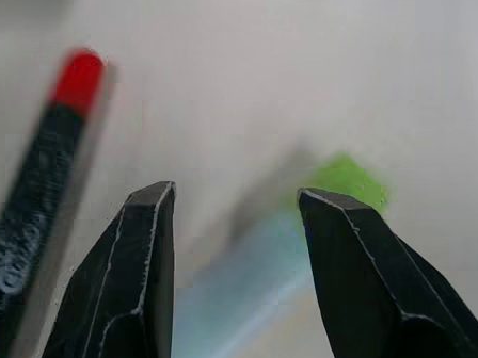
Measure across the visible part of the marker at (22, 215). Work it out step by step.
Real size ≈ 1.7 cm
Edges: (3, 208), (51, 228)
Size in pixels = √((51 - 3)² + (228 - 208)²) = 52 px
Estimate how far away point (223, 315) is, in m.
0.133
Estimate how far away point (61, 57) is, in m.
0.187
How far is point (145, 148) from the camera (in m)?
0.168
